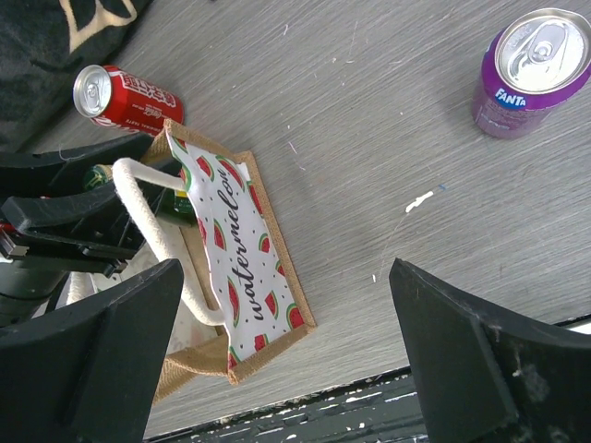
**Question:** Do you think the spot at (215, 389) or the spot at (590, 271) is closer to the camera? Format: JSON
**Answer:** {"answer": "spot at (590, 271)"}

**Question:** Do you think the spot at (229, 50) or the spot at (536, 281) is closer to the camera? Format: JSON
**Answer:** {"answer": "spot at (536, 281)"}

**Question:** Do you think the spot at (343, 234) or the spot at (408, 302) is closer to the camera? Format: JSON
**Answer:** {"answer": "spot at (408, 302)"}

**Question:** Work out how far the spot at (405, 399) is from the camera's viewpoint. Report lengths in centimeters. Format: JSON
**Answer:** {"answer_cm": 37.3}

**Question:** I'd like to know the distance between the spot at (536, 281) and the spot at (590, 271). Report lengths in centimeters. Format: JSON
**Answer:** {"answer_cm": 4.1}

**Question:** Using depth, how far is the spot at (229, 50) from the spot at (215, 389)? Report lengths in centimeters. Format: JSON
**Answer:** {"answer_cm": 42.5}

